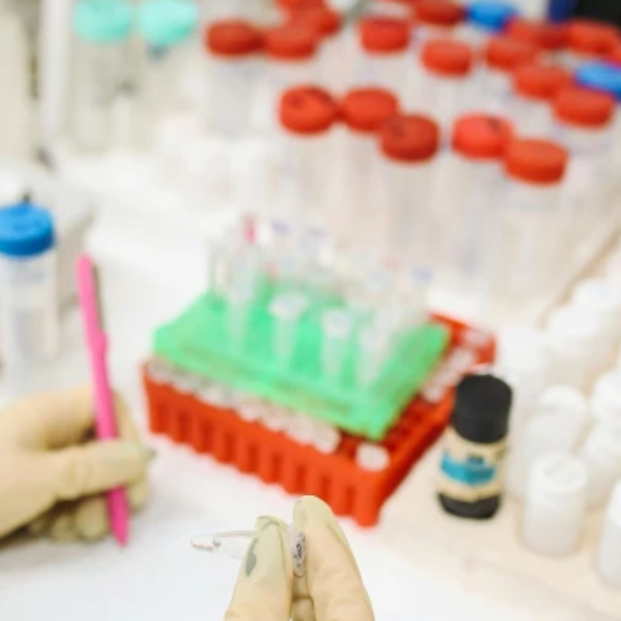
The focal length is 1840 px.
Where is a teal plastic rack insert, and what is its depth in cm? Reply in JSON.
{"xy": [304, 372], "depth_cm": 87.0}
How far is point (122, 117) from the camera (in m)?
1.110
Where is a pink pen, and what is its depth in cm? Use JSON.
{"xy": [100, 386], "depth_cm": 85.2}
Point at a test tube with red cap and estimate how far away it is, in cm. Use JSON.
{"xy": [471, 208], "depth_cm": 98.9}
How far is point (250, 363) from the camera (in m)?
0.877
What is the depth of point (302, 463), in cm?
86.4
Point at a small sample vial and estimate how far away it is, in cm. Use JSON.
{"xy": [25, 290], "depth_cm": 93.0}
